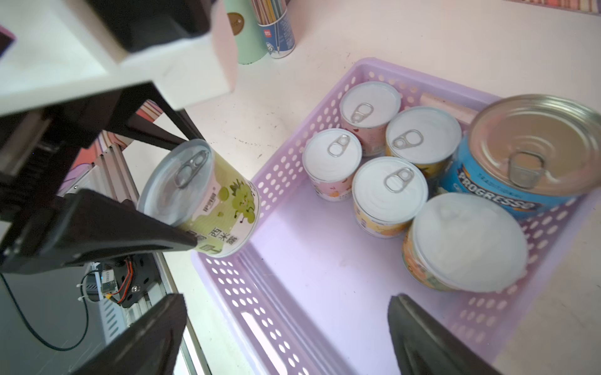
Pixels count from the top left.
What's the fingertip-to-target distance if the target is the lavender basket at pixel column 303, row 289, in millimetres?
196 millimetres
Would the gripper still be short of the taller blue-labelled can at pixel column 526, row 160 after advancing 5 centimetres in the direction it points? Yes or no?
yes
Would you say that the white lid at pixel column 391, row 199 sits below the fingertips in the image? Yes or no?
no
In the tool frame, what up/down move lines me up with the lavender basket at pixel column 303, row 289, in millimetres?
down 148 millimetres
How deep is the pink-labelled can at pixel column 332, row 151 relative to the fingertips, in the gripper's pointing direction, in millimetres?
206 millimetres
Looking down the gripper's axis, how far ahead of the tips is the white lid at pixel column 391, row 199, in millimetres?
137 millimetres
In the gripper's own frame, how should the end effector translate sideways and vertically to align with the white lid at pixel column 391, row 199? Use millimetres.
right 108 millimetres; down 26 millimetres
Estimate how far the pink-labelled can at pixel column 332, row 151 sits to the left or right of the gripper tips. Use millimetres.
right 54 millimetres
